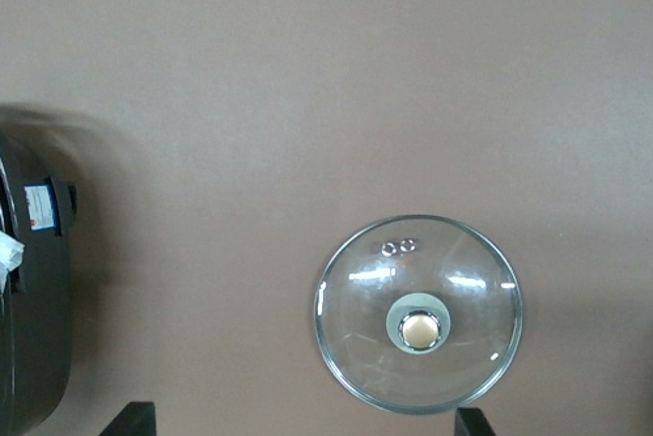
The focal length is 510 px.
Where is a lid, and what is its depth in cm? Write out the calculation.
Location: (419, 312)
Endpoints: (316, 314), (521, 314)
Size in the image = 521 - 316 = 205 px
Actual size: about 24.0 cm
Distance from the camera = focal length * actual size / size in the image = 510 * 24.0 / 205 = 59.7 cm
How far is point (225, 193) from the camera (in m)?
0.596
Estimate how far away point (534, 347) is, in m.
0.594
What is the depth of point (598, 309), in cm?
58.3
